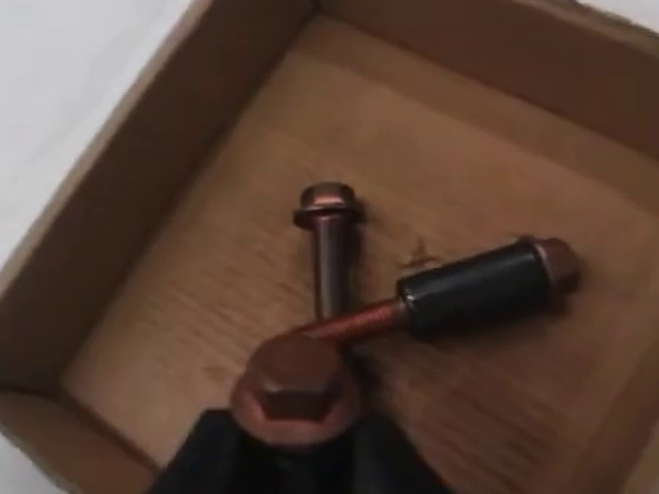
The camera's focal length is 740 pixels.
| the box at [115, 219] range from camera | 211mm |
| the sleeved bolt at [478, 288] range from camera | 193mm |
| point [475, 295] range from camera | 193mm |
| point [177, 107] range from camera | 216mm |
